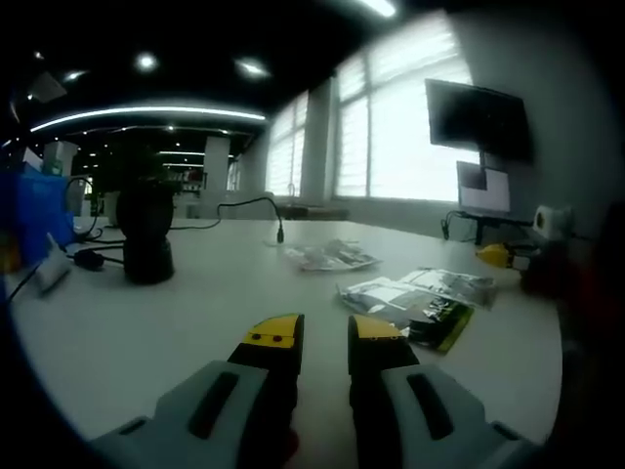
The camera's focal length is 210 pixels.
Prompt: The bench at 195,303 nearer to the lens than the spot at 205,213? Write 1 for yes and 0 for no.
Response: 1

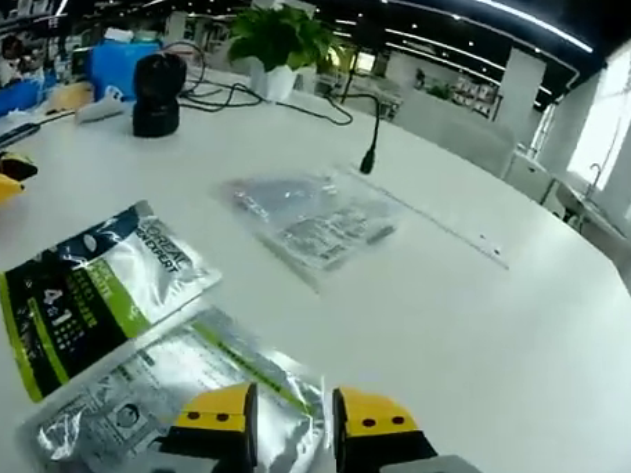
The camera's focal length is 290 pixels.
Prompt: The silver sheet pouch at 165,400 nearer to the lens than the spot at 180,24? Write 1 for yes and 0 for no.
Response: 1

